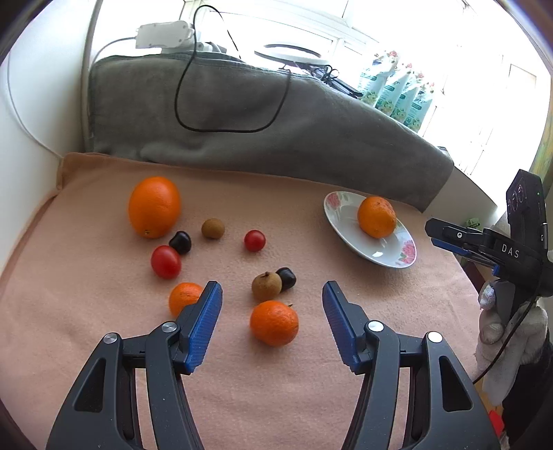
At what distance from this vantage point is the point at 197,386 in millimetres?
125

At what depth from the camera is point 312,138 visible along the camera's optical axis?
0.320m

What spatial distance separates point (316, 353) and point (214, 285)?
12.7 cm

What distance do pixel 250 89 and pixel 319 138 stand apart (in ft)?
0.455

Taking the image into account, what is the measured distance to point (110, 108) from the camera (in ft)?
0.760

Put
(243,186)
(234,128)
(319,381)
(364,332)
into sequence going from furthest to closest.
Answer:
(243,186) → (234,128) → (319,381) → (364,332)

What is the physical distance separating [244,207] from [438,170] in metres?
0.497

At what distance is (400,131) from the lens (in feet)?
1.104

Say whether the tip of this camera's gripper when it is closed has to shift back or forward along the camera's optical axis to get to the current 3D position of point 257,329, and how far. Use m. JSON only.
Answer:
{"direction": "forward", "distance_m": 0.028}

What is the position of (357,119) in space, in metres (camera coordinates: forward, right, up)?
(0.311, 0.148, 0.192)

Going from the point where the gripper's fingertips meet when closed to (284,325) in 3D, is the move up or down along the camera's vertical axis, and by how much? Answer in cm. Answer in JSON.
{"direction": "down", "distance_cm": 3.9}

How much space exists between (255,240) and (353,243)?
0.509ft

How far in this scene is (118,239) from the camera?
203 millimetres

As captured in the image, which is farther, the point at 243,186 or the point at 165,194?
the point at 243,186

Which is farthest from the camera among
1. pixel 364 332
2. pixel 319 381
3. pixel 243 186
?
pixel 243 186

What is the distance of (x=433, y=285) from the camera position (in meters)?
0.283

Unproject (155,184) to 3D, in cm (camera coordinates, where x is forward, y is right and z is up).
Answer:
(20.7, -13.0, 5.1)

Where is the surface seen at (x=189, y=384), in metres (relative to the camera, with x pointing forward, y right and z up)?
(0.125, -0.065, -0.121)

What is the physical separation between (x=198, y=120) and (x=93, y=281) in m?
0.261

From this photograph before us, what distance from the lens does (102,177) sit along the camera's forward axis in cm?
26.1

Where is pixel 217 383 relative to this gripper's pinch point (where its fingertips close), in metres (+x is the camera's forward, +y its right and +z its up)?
(0.002, -0.043, -0.087)

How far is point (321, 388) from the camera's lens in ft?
0.474

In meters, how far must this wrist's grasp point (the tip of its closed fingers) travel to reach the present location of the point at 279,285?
0.074

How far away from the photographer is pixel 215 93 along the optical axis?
0.252m

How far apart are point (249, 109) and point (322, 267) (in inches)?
9.85

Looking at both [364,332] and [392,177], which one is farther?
[392,177]

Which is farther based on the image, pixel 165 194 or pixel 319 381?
pixel 165 194
